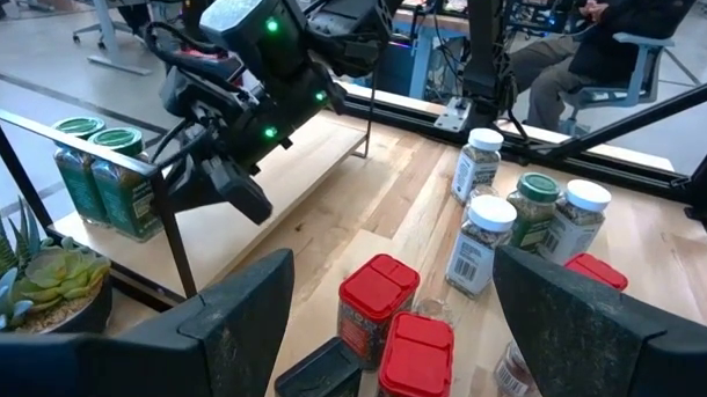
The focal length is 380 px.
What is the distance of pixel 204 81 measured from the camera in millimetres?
315

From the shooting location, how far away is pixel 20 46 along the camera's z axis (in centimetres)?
386.1

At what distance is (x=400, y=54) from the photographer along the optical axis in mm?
2652

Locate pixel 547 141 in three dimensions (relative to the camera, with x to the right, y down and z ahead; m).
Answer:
(0.383, -0.112, 0.735)

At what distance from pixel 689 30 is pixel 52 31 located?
7.298 m

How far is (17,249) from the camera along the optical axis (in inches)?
11.83

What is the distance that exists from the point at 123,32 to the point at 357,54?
4977 millimetres

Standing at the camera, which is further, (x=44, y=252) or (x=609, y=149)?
(x=609, y=149)

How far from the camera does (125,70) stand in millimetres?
3529

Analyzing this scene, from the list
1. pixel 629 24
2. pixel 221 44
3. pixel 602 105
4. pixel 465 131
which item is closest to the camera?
pixel 221 44

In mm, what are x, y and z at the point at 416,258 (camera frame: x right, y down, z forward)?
(78, 74, 461)

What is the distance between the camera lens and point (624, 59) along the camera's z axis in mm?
1992

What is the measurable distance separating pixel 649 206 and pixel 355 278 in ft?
1.851

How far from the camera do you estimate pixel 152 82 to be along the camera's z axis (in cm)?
338.3

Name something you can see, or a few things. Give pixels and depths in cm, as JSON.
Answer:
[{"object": "shelf", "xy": [294, 171], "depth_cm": 52.1}]

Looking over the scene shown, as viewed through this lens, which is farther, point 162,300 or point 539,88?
point 539,88

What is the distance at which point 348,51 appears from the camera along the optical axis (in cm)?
34.2

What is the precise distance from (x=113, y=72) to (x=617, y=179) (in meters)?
4.124
